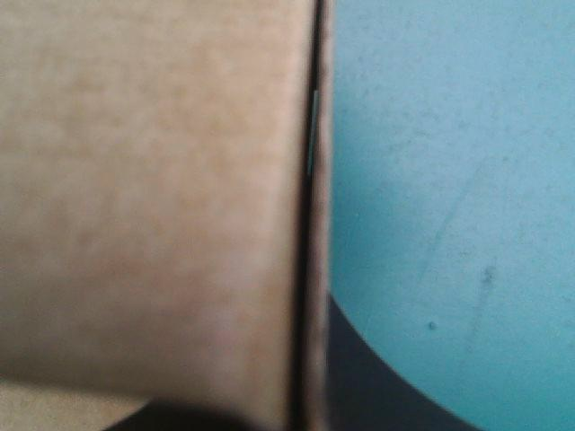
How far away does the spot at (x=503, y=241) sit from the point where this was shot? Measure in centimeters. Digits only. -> 22.5
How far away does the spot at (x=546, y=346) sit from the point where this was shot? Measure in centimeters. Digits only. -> 22.7
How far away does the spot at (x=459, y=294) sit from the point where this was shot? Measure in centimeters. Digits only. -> 23.0
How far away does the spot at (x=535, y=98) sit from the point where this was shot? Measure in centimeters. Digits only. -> 21.8
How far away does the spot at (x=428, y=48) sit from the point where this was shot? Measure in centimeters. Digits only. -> 22.2
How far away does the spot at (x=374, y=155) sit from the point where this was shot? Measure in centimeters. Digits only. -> 22.9
